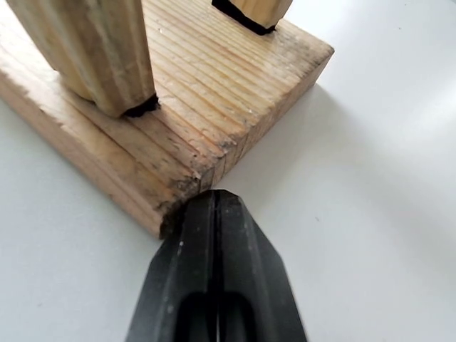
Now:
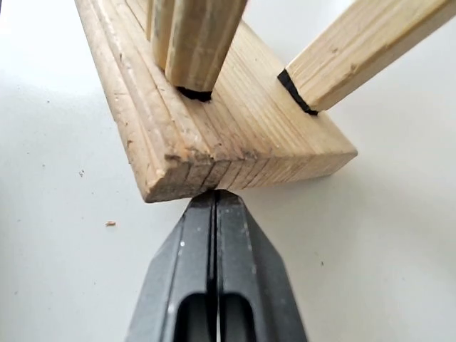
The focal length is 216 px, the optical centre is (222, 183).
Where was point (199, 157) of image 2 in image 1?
moved
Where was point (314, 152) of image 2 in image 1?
moved
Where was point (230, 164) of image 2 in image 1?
moved
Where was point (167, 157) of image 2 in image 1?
moved
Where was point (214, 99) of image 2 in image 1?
moved
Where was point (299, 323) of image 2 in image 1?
on the gripper
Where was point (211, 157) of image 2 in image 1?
moved
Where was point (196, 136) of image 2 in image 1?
moved
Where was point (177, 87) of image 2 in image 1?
moved
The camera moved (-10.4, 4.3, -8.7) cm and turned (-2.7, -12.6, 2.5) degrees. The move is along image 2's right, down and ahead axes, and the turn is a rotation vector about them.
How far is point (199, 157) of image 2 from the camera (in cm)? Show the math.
Match in image 1: it moved, so can't triangulate
Depth ≈ 7.0 cm
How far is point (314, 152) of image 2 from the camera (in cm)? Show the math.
Match in image 1: it moved, so can't triangulate
Depth ≈ 10.8 cm
